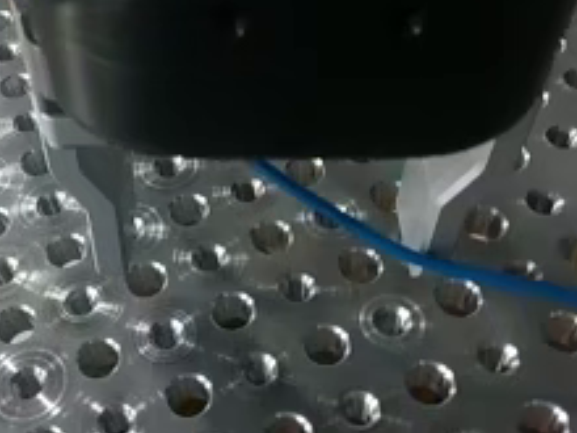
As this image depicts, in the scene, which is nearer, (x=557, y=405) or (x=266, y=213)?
(x=557, y=405)

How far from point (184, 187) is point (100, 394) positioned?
0.173 ft

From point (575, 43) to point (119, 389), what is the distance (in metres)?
0.140

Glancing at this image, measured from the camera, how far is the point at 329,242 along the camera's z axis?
17.2 centimetres

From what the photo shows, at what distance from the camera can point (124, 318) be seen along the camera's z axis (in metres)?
0.161

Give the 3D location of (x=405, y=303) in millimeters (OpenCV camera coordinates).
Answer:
(23, 17, 163)

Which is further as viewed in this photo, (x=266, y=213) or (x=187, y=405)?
(x=266, y=213)

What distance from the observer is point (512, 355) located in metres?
0.156

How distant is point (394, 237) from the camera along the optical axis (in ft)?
0.567

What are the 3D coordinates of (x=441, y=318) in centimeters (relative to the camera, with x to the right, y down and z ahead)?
(3.0, 2.0, 16.0)

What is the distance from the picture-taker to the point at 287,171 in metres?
0.184

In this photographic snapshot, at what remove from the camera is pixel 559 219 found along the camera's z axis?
0.574 feet

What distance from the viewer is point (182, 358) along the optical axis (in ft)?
0.512

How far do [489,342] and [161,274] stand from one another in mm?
67

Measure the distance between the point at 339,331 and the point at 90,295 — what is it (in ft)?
0.174

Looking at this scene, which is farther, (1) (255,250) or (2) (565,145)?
(2) (565,145)

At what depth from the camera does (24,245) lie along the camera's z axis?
173 mm

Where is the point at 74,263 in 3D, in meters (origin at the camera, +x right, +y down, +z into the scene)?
(-0.047, 0.010, 0.171)

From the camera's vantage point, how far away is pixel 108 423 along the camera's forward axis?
151mm

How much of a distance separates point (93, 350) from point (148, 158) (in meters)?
0.050

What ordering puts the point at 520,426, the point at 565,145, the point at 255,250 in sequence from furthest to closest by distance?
the point at 565,145 → the point at 255,250 → the point at 520,426

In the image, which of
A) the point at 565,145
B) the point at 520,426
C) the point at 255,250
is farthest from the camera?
the point at 565,145

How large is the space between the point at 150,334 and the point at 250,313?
0.068ft
